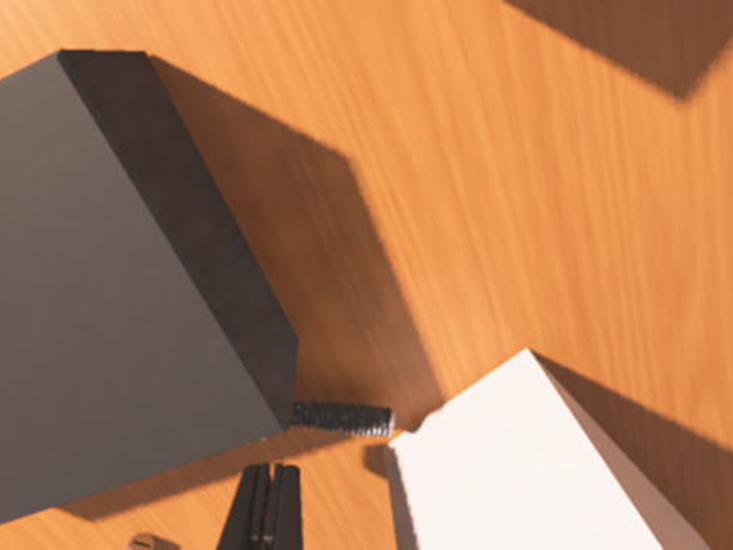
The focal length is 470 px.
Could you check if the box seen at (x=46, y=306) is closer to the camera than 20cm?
Yes
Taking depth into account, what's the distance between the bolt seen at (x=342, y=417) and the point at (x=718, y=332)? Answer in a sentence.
Between the bolt seen at (x=342, y=417) and the point at (x=718, y=332), the distance is 9.5cm.
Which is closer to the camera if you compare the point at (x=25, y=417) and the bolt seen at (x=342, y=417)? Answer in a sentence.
In the depth comparison of the point at (x=25, y=417) and the bolt seen at (x=342, y=417), the closer one is the point at (x=25, y=417).
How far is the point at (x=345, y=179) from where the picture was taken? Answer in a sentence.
From the look of it, the point at (x=345, y=179) is 9.8cm from the camera.
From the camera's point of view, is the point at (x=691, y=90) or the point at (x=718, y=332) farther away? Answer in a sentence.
Depth comparison of the point at (x=718, y=332) and the point at (x=691, y=90): the farther is the point at (x=718, y=332).
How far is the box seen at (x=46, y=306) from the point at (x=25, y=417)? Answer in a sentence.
The box seen at (x=46, y=306) and the point at (x=25, y=417) sit about 2.5cm from each other.
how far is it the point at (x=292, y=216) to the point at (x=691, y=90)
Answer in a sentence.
Going straight from the point at (x=292, y=216) to the point at (x=691, y=90) covers 8.3cm.
